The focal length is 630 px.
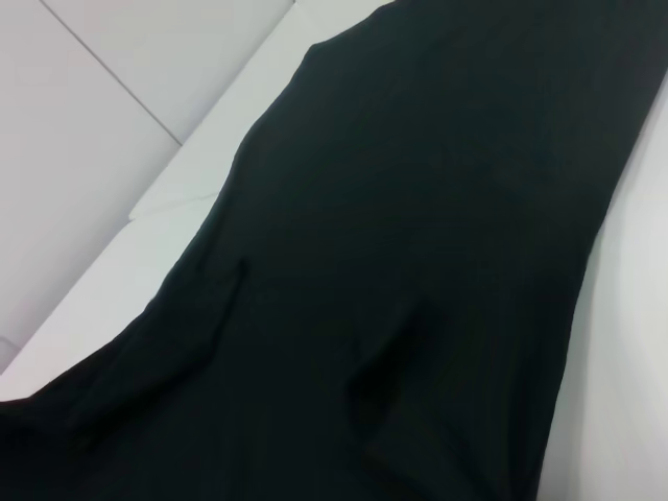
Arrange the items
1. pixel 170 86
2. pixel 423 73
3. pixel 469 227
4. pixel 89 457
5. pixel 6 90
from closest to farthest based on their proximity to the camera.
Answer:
pixel 469 227, pixel 89 457, pixel 423 73, pixel 6 90, pixel 170 86

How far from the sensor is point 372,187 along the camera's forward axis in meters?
0.51

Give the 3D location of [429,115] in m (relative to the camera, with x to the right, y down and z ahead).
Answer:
(0.075, -0.116, 0.532)

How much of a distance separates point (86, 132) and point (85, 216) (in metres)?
0.12

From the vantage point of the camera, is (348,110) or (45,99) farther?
(45,99)

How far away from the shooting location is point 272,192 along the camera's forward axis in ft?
2.04

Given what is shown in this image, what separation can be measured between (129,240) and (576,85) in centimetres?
60.1

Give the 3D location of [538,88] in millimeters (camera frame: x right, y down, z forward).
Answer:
(142, -118, 458)

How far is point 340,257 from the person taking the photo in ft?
1.51

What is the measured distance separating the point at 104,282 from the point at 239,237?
0.900 feet

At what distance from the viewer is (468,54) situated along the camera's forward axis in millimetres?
567

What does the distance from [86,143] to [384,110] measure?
533mm

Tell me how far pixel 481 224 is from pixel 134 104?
74.7 centimetres

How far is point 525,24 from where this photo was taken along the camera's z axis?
0.54 meters

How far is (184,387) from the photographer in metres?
0.46

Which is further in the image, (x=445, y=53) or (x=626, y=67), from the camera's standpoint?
(x=445, y=53)

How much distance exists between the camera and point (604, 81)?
1.361ft

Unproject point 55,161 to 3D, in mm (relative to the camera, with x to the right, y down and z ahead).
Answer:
(-402, -129, 901)

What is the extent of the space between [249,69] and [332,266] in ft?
2.35

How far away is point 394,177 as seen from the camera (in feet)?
1.63

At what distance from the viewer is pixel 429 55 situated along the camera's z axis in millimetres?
618

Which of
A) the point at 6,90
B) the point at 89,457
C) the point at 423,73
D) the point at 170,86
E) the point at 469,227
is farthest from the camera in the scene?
the point at 170,86

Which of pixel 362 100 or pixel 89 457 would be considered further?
pixel 362 100
